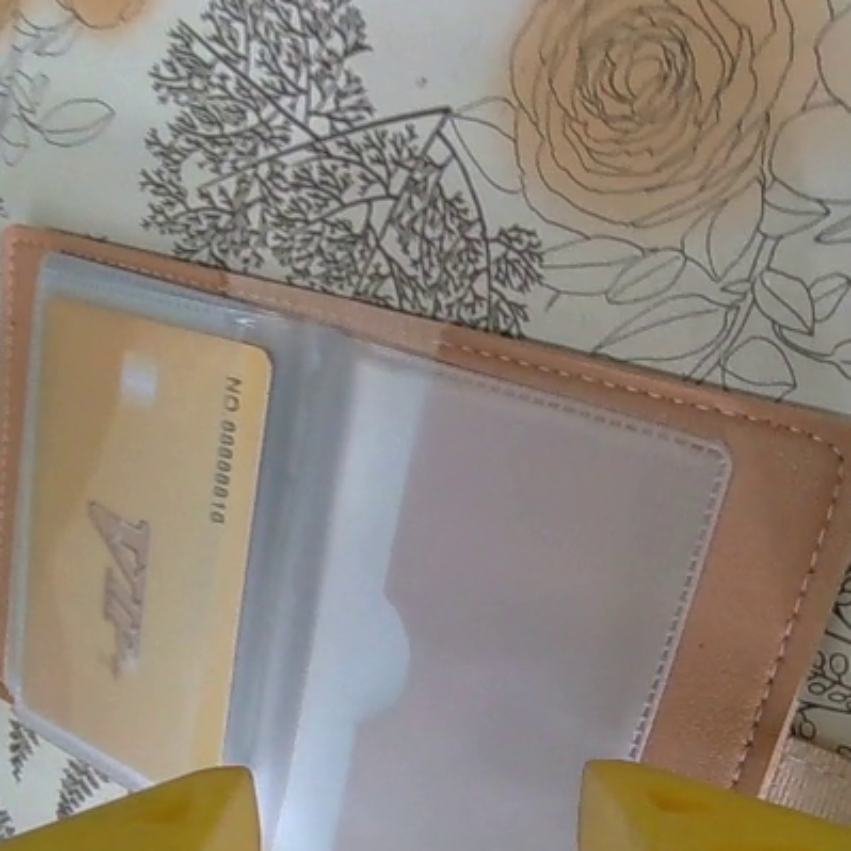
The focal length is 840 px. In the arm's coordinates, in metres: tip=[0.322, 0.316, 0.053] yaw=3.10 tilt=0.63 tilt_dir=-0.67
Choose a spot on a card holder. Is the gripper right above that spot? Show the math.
Card holder: pixel (775, 555)
Going straight down, the gripper lands at: (544, 703)
Error right in the image ~ 0.032 m
Error up in the image ~ 0.024 m
Image right, in the arm's axes = (cos(yaw), sin(yaw)) = (cos(3.10), sin(3.10)) = (-0.999, 0.042)
Image up, in the arm's axes = (-sin(yaw), cos(yaw)) = (-0.042, -0.999)
Move = error right * image right + error up * image up = 0.032 * (-0.999, 0.042) + 0.024 * (-0.042, -0.999) = (-0.033, -0.023) m
Goal = tip + move = (0.322, 0.316) + (-0.033, -0.023) = (0.289, 0.293) m
Length of the move = sqrt((-0.033)**2 + (-0.023)**2) = 0.040 m
Lined up (within 0.02 m)? 0.040 >= 0.02, so no
